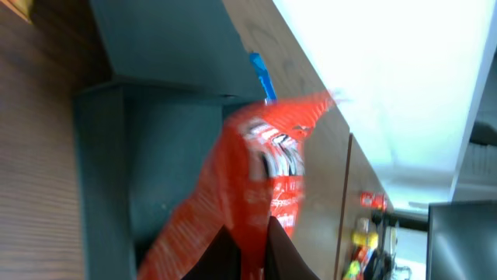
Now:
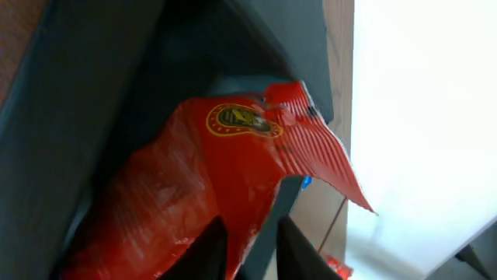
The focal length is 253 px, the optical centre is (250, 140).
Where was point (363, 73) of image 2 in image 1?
[304, 35]
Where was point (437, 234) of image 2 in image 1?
[440, 134]
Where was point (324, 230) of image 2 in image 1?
[340, 172]
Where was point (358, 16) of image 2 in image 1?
out of view
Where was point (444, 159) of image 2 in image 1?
[405, 72]
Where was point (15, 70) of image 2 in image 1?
[72, 158]
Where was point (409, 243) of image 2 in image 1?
[424, 151]
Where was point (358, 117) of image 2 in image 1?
[321, 69]
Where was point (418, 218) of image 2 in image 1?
[417, 128]
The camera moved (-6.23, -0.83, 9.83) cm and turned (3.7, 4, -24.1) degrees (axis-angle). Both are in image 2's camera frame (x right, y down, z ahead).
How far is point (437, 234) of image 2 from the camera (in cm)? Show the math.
Same point in image 1: (440, 134)
Lens distortion: small
Without the rotation = (440, 134) rotated by (-3.7, -4, 24.1) degrees = (399, 221)
Disparity in x = 399 − 437 = -38 px
Pixels from centre = 399 − 250 = 149 px
Depth = (focal length × move right − pixels from centre × move ahead) / disparity = (253 × (-6.23) − 149 × 9.83) / (-38) = (-1576.19 − 1464.67) / (-38) = -3040.86 / (-38) = 80.0 cm
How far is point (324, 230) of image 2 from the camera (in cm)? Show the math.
Same point in image 1: (340, 172)
Lens distortion: small
Without the rotation = (340, 172) rotated by (-3.7, -4, 24.1) degrees = (298, 218)
Disparity in x = 298 − 324 = -26 px
Pixels from centre = 298 − 250 = 48 px
Depth = (focal length × move right − pixels from centre × move ahead) / disparity = (253 × (-6.23) − 48 × 9.83) / (-26) = (-1576.19 − 471.84) / (-26) = -2048.03 / (-26) = 78.8 cm
